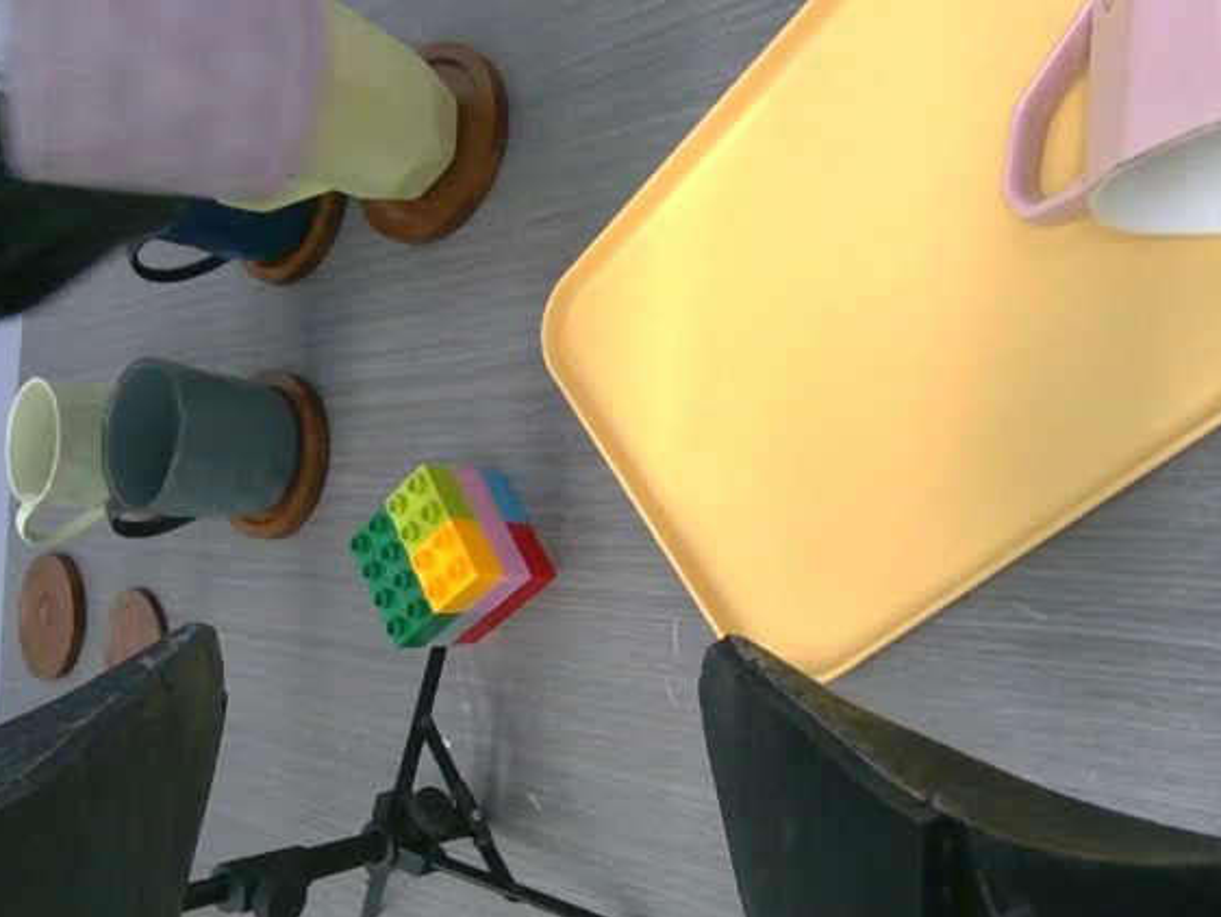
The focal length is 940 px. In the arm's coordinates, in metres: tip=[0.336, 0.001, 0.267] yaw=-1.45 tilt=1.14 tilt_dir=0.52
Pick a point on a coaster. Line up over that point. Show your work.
Coaster: pixel (463, 135)
Spot straight below the gripper: (925, 643)
Error right in the image ≈ -0.209 m
Error up in the image ≈ 0.268 m
Image right, in the arm's axes = (cos(yaw), sin(yaw)) = (cos(-1.45), sin(-1.45)) = (0.121, -0.993)
Image up, in the arm's axes = (-sin(yaw), cos(yaw)) = (0.993, 0.121)
Move = error right × image right + error up × image up = -0.209 × (0.121, -0.993) + 0.268 × (0.993, 0.121) = (0.241, 0.240) m
New position = tip + move = (0.336, 0.001) + (0.241, 0.240) = (0.577, 0.241) m
Distance to move = √(0.241² + 0.240²) = 0.340 m
Lined up already (within 0.02 m)? 0.340 ≥ 0.02, so no
